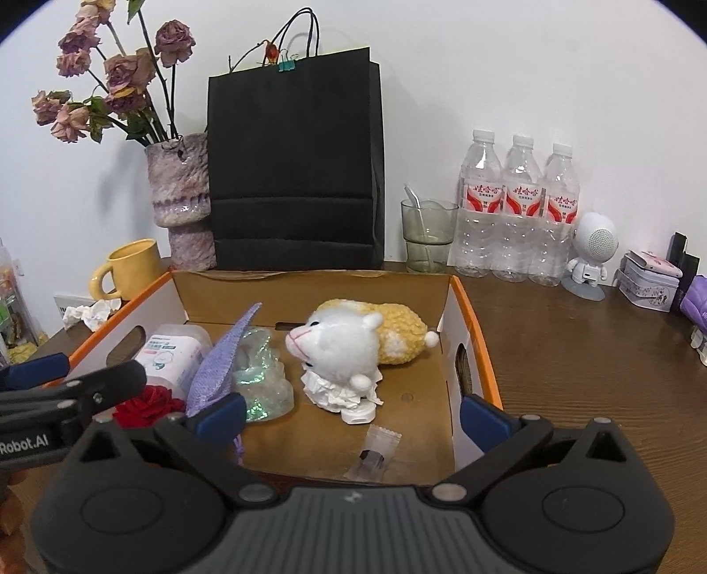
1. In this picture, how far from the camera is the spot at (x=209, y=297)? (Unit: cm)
approx. 36.8 cm
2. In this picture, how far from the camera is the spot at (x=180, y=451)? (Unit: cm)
approx. 6.7 cm
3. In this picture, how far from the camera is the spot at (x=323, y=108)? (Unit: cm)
approx. 35.5 cm
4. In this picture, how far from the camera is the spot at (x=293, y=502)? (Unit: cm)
approx. 5.3 cm
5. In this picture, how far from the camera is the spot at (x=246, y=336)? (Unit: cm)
approx. 23.7 cm
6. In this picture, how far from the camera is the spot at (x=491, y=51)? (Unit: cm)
approx. 34.3 cm
